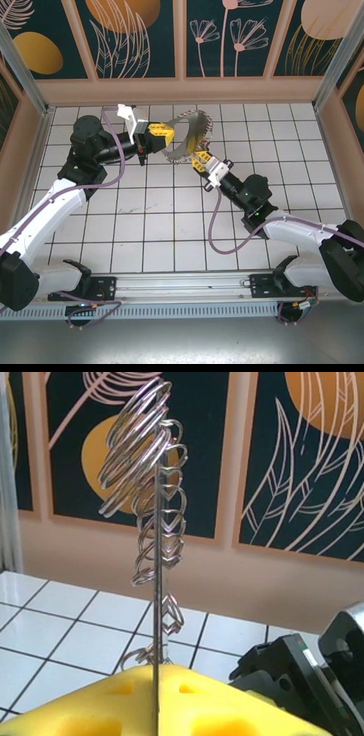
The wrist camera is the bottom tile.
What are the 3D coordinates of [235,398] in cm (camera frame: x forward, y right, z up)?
(68.1, 8.2, 23.7)

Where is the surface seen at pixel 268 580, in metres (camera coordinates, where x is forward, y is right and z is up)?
(0.802, 0.147, -0.044)

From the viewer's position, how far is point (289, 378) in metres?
0.651

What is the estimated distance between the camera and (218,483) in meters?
0.750

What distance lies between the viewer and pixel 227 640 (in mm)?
728

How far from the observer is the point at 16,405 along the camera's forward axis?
2.520ft

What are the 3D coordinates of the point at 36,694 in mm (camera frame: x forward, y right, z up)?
(597, -192, -184)

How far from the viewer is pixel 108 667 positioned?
0.653m

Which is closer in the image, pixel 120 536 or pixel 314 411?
pixel 314 411

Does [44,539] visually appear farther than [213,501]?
Yes

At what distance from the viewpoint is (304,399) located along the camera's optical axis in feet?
2.165

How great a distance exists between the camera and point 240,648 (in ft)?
2.342

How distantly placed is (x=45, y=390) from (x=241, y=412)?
1.102 ft

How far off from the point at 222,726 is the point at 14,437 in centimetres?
82.3

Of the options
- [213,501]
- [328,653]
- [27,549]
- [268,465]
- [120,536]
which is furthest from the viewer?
[27,549]

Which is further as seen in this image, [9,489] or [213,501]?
[9,489]

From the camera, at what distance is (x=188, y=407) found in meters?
0.705

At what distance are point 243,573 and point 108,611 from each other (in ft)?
0.799

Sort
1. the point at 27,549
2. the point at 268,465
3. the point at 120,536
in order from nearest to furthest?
the point at 268,465
the point at 120,536
the point at 27,549

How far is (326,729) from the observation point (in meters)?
0.215

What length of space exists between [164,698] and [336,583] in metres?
0.743

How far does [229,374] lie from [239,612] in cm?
41.2
